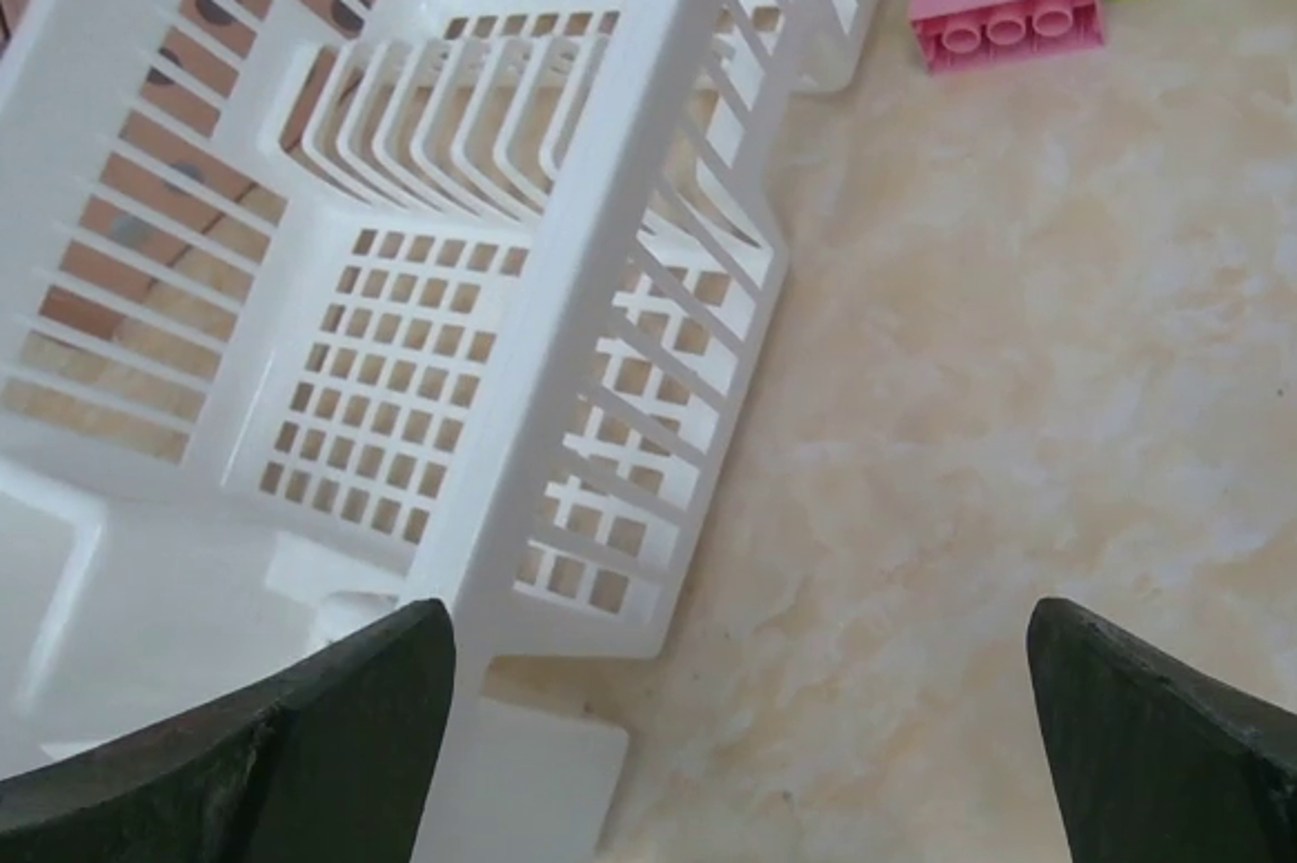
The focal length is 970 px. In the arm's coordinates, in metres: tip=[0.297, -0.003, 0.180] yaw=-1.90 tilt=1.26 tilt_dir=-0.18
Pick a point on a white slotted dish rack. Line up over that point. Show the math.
White slotted dish rack: at (296, 372)
Where the gripper would land: (987, 727)
Gap right in the image ≈ -0.306 m
Gap up in the image ≈ 0.175 m
Image right, in the arm's axes = (cos(yaw), sin(yaw)) = (cos(-1.90), sin(-1.90)) = (-0.323, -0.946)
Image up, in the arm's axes = (-sin(yaw), cos(yaw)) = (0.946, -0.323)
Move = gap right × image right + gap up × image up = -0.306 × (-0.323, -0.946) + 0.175 × (0.946, -0.323) = (0.264, 0.233) m
Goal = tip + move = (0.297, -0.003) + (0.264, 0.233) = (0.561, 0.230) m
Length of the move = √(0.264² + 0.233²) = 0.352 m
Already lined up (within 0.02 m)? 0.352 ≥ 0.02, so no
